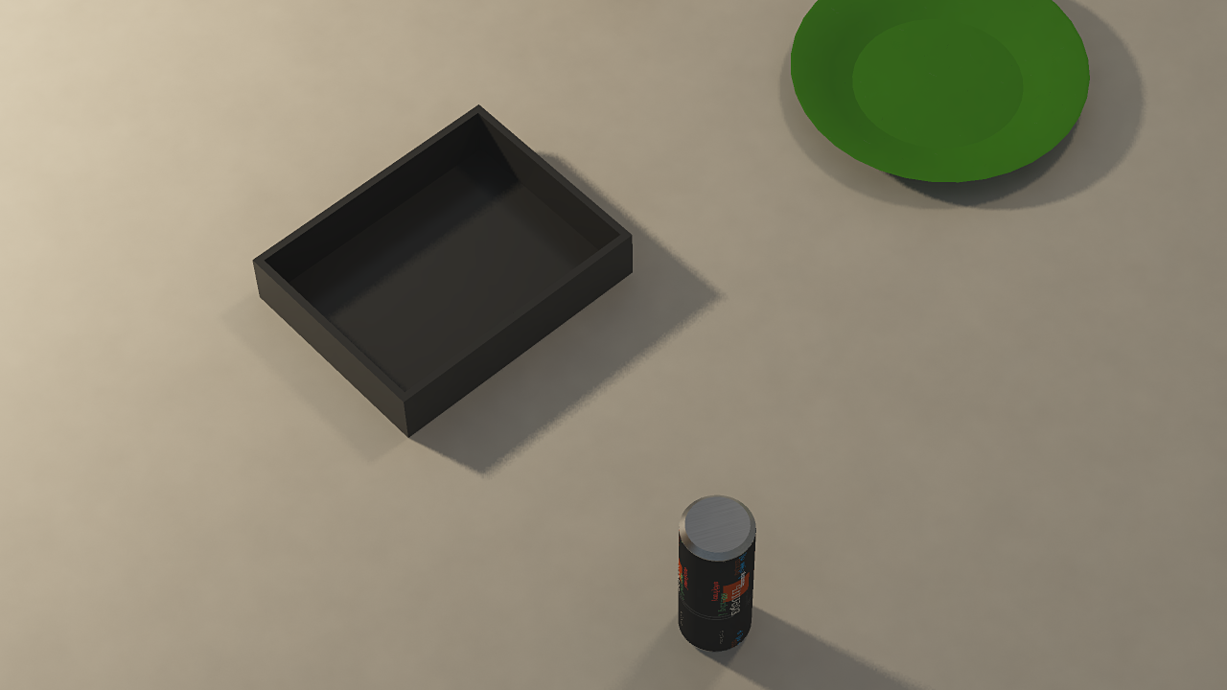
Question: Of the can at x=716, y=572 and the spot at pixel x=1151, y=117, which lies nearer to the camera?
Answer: The can at x=716, y=572.

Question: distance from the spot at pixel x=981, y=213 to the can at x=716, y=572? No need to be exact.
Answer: 0.5 m.

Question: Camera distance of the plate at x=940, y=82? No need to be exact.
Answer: 2.3 m.

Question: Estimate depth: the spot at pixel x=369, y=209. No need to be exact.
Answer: 2.2 m.

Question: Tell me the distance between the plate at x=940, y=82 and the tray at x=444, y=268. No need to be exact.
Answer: 0.4 m.

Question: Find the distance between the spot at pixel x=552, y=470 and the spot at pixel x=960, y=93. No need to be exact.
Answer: 0.5 m.

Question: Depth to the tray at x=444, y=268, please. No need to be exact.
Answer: 2.2 m.

